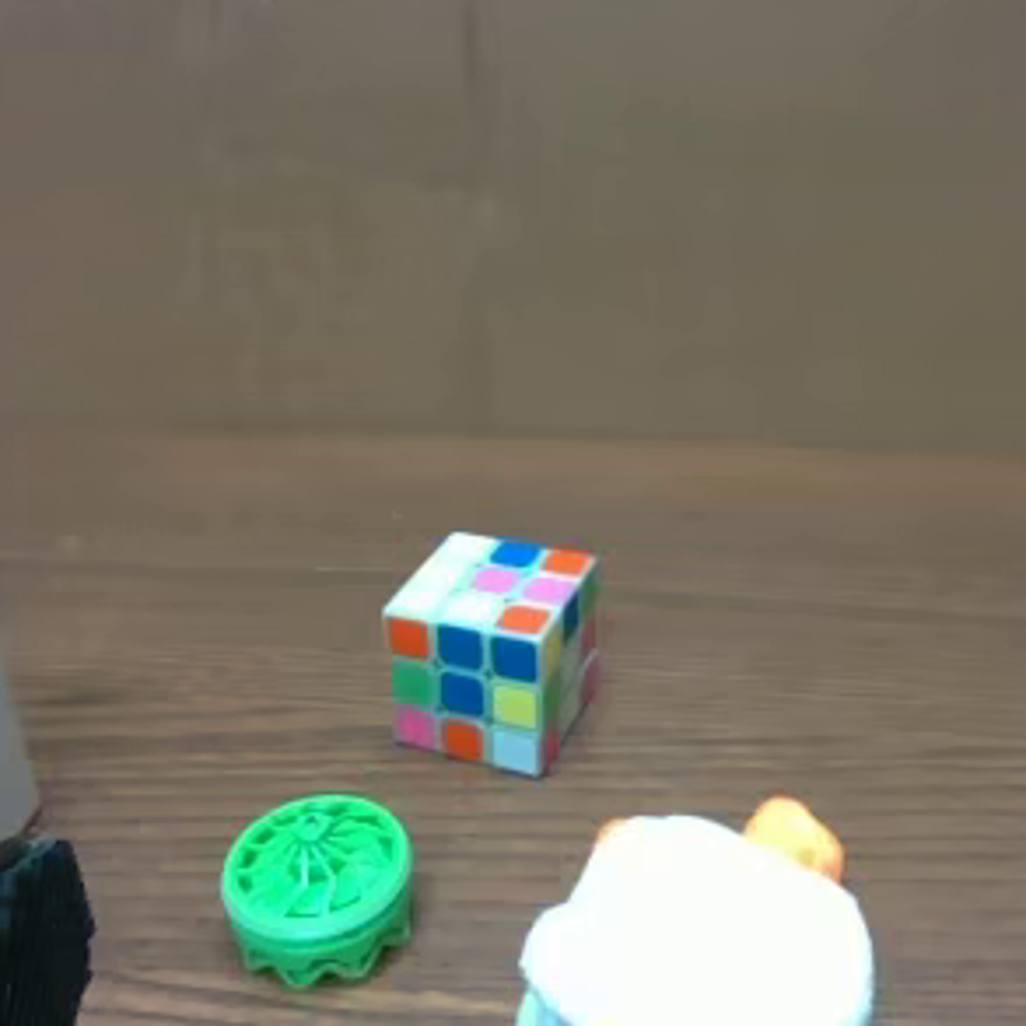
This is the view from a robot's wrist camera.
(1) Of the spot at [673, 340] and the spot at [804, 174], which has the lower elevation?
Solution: The spot at [673, 340].
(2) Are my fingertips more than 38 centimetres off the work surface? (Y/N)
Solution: N.
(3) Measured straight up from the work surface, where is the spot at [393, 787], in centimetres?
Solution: Approx. 0.0 centimetres.
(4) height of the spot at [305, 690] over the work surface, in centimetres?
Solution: Approx. 0.0 centimetres.
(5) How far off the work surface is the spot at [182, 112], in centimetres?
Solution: Approx. 17.3 centimetres.
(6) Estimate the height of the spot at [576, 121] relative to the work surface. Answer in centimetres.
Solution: Approx. 17.1 centimetres.
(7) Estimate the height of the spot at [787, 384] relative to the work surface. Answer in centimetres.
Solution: Approx. 3.5 centimetres.
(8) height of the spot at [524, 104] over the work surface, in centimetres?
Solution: Approx. 17.9 centimetres.
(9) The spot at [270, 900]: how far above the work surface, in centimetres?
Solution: Approx. 2.1 centimetres.
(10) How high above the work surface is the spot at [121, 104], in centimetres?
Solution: Approx. 17.7 centimetres.
